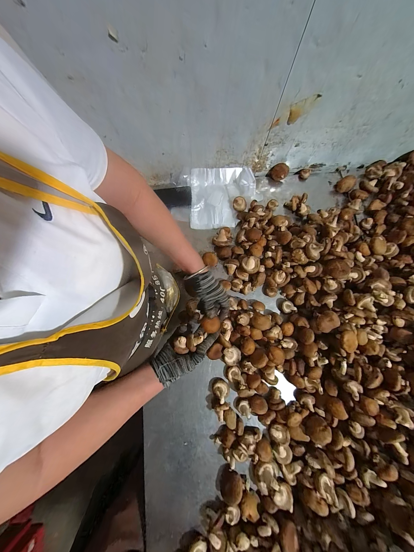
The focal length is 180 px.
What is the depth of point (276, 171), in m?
0.687
